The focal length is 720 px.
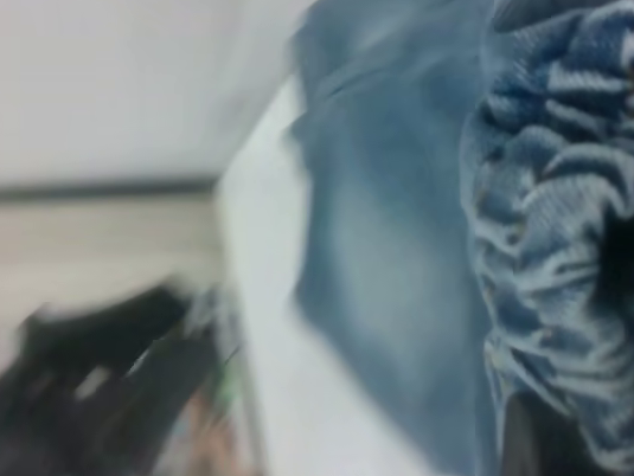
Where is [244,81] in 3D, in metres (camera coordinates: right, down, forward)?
(-0.070, -0.153, 0.706)

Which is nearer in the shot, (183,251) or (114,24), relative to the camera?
(114,24)

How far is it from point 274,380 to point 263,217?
19.2 cm

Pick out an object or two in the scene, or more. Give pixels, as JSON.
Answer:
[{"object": "ruched waistband", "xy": [586, 198]}]

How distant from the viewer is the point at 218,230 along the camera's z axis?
3.351ft

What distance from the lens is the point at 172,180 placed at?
39.63 inches

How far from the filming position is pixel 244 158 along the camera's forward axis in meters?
0.857

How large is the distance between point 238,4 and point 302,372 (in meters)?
0.355

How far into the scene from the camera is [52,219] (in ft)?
3.172

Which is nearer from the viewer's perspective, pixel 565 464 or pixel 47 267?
pixel 565 464

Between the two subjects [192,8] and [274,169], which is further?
[274,169]

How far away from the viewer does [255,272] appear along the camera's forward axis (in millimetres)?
873

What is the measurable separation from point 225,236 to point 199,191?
73 mm

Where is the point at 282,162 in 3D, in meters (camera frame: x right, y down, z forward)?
(-0.033, -0.073, 0.696)

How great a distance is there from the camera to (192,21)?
0.572 metres

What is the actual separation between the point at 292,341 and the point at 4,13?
1.297 ft

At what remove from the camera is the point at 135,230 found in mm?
994

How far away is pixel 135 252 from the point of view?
3.265 feet
